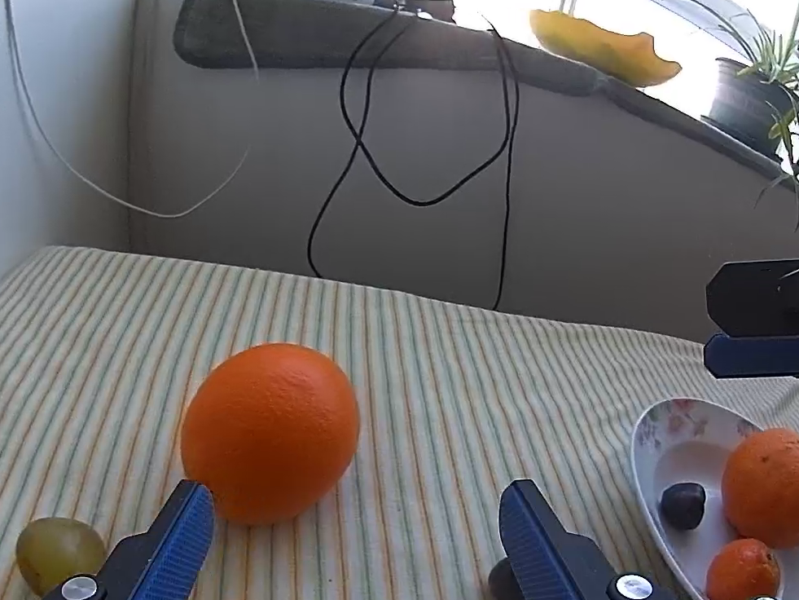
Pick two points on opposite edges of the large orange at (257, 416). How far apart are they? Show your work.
Real size ≈ 6.1 cm
Edge pixels: (216, 367), (325, 495)
Size in the image = √((325 − 216)² + (495 − 367)²) = 168 px
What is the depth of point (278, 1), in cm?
37.7
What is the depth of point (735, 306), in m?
0.098
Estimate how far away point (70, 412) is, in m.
0.209
